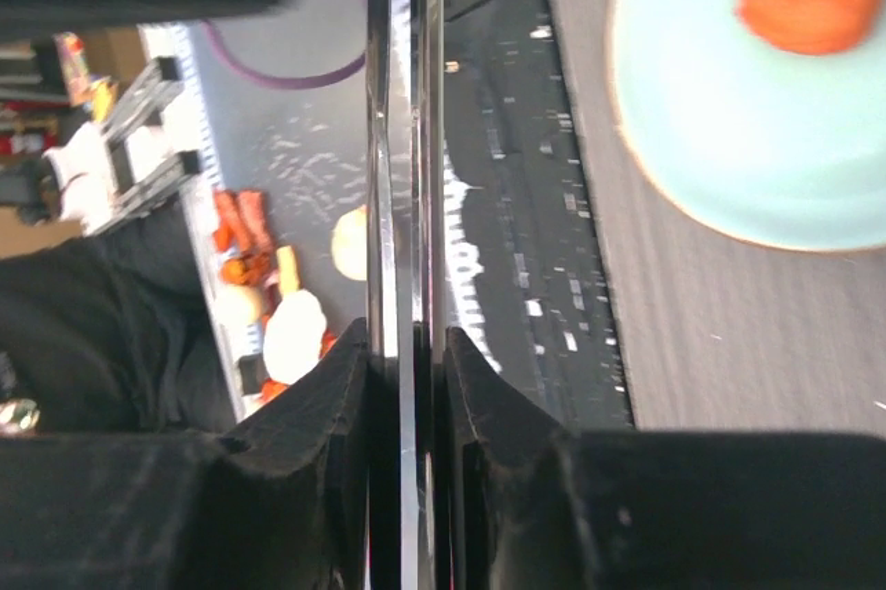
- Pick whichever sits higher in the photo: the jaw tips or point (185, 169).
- Point (185, 169)
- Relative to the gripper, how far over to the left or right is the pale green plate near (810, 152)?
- 7.2 in to the right
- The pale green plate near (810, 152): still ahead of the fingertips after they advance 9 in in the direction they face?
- Nope
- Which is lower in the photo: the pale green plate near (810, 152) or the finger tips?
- The finger tips
